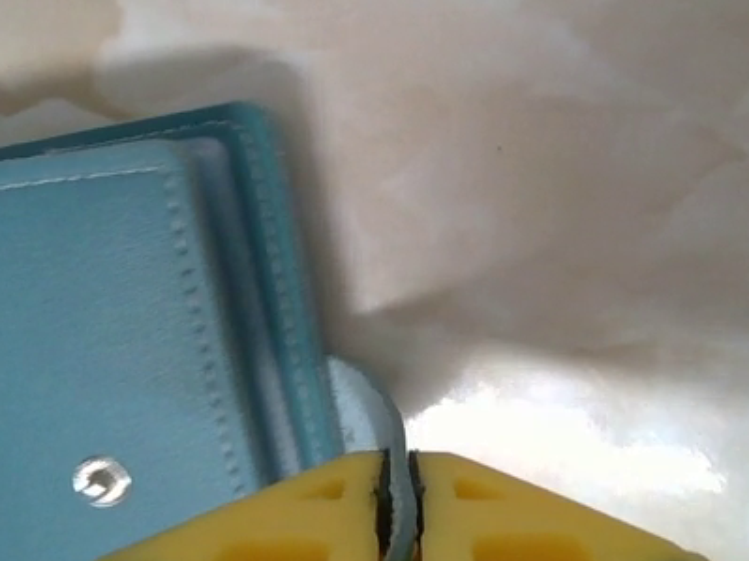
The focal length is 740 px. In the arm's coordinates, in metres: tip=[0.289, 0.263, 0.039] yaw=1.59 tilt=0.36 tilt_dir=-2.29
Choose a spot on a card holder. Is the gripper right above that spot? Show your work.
Card holder: pixel (42, 353)
Where the gripper would land: (449, 389)
Error right in the picture ≈ -0.061 m
Error up in the picture ≈ 0.008 m
Picture right, in the arm's axes = (cos(yaw), sin(yaw)) = (cos(1.59), sin(1.59)) = (-0.019, 1.000)
Picture up, in the arm's axes = (-sin(yaw), cos(yaw)) = (-1.000, -0.019)
Move = error right × picture right + error up × picture up = -0.061 × (-0.019, 1.000) + 0.008 × (-1.000, -0.019) = (-0.007, -0.061) m
Goal = tip + move = (0.289, 0.263) + (-0.007, -0.061) = (0.282, 0.202) m
Distance to move = √((-0.007)² + (-0.061)²) = 0.061 m
Lined up (within 0.02 m)? 0.061 ≥ 0.02, so no
